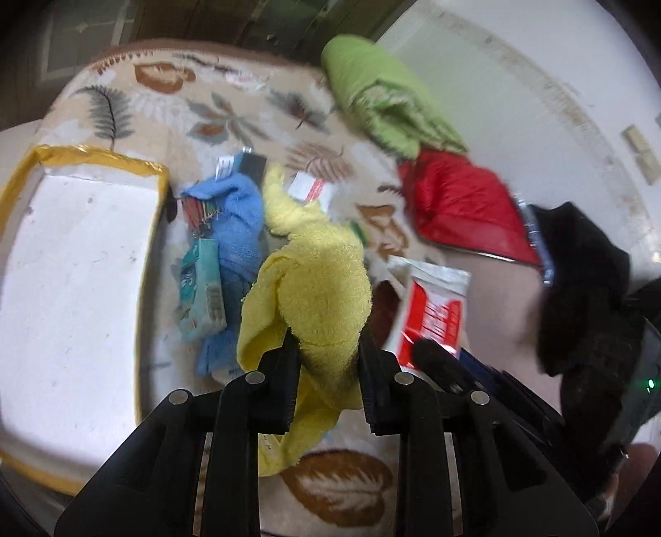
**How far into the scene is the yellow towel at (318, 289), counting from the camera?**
0.098 m

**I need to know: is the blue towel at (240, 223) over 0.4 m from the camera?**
no

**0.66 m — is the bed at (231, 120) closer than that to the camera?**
yes

